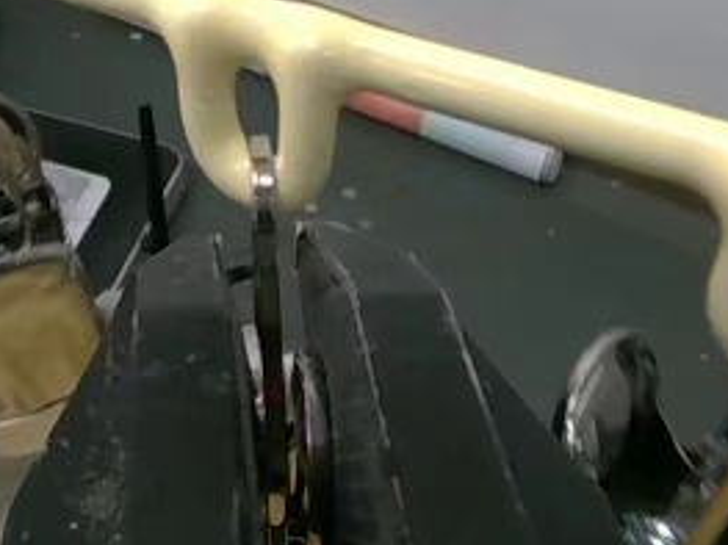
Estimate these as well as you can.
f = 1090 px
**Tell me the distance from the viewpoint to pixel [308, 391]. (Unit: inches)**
3.2 inches

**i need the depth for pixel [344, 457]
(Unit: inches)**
2.9 inches

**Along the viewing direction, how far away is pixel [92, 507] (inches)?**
2.6 inches

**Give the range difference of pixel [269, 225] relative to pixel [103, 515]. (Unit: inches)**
1.4 inches

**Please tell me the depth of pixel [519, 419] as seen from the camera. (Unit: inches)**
2.9 inches

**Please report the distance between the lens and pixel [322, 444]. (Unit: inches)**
3.1 inches

